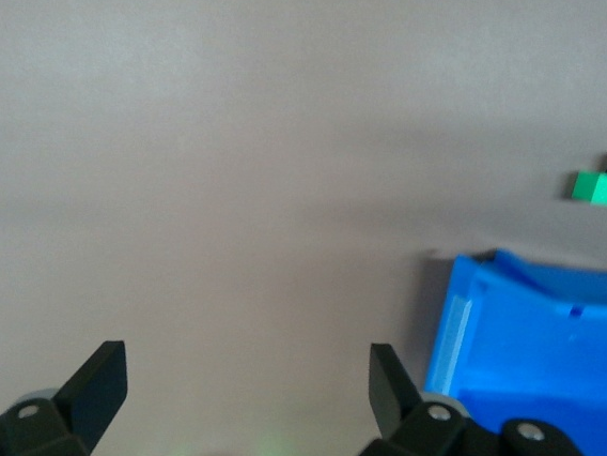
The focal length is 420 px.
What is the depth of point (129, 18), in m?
0.470
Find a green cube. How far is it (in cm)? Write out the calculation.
Pixel: (593, 187)
Edge pixels: (592, 203), (594, 173)
Apparent size = sqrt((594 - 592)^2 + (203 - 173)^2) = 30 px
Real size: about 3.7 cm
Distance from the camera = focal length * real size / apparent size = 420 * 3.7 / 30 = 51.8 cm
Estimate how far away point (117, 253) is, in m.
0.548
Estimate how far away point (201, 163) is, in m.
0.515
